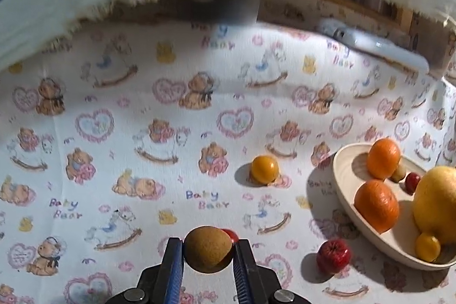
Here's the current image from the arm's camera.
<question>Imagine someone sliding the dark red fruit at pixel (334, 254) over to the yellow tomato at pixel (264, 166). Right or left, in the image?</question>
<answer>left</answer>
<question>Is the yellow tomato at pixel (264, 166) narrow enough for the jaws at an opening of 3 inches? Reply YES or NO.</question>
<answer>YES</answer>
<question>For moving the yellow tomato at pixel (264, 166) to the dark red fruit at pixel (334, 254), state the direction in the image: up or down.</question>
<answer>down</answer>
